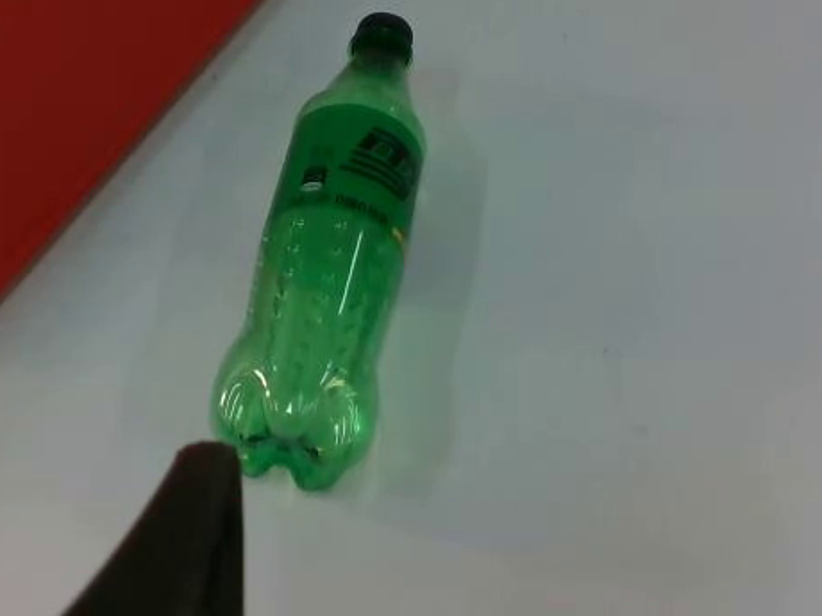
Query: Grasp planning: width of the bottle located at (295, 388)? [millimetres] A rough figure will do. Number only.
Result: 59
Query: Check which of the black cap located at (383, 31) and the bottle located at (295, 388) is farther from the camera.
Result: black cap
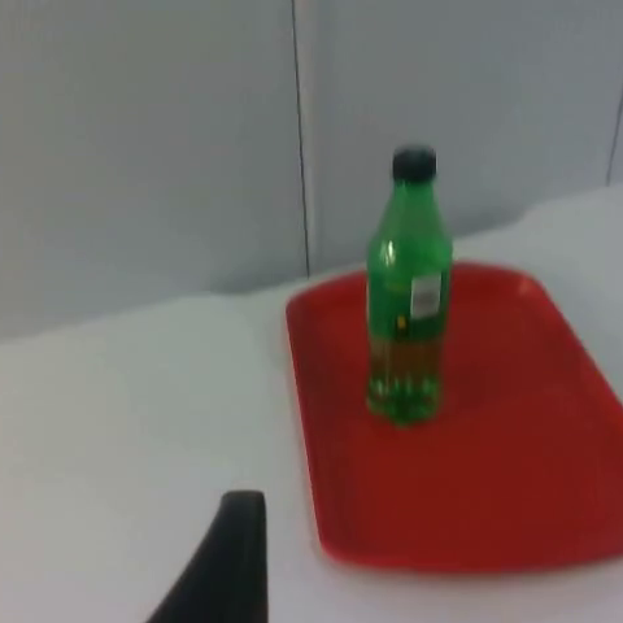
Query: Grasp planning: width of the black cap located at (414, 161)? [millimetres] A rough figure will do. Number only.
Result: 29
